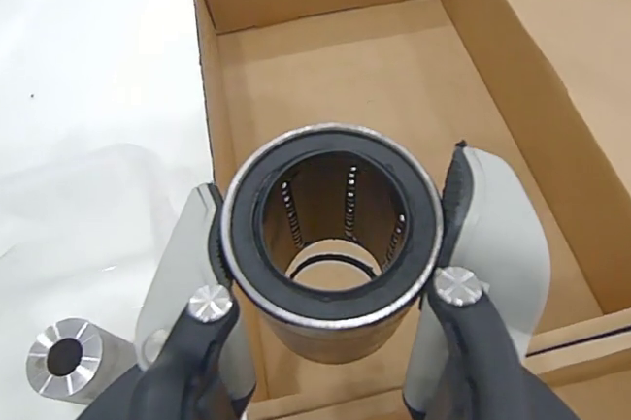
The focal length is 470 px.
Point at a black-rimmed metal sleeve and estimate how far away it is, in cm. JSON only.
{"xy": [326, 328], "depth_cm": 9.7}
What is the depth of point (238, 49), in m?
0.383
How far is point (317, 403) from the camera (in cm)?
19.0
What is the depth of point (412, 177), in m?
0.112
